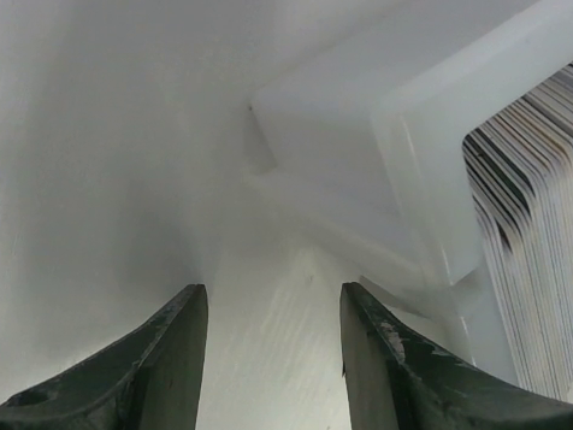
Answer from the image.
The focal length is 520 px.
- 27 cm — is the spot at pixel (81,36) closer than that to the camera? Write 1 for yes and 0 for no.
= 1
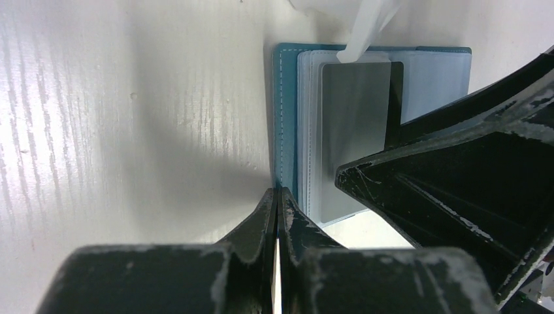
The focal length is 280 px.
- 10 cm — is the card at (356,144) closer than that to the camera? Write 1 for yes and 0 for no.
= 0
